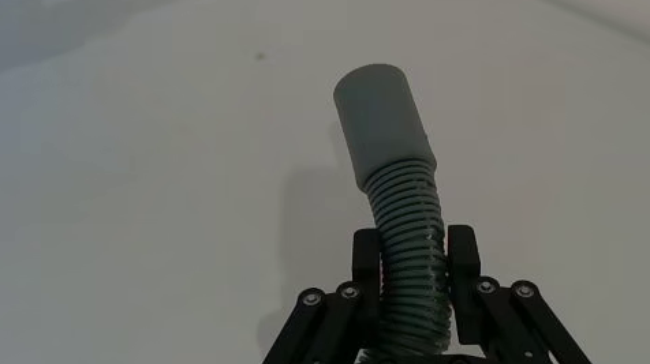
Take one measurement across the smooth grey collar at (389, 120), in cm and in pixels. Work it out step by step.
True size ≈ 2.6 cm
Edges: (344, 133), (418, 113)
Size in pixels = sqrt((418 - 344)^2 + (133 - 113)^2) = 77 px
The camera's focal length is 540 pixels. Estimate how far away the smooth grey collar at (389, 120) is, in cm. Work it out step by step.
Depth = focal length * true size / size in pixels = 540 * 2.6 / 77 = 18.2 cm
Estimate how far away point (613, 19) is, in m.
0.396
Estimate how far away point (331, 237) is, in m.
0.273
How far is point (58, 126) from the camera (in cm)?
28.8
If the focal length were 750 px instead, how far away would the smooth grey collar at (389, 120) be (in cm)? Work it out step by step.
Depth = focal length * true size / size in pixels = 750 * 2.6 / 77 = 25.3 cm
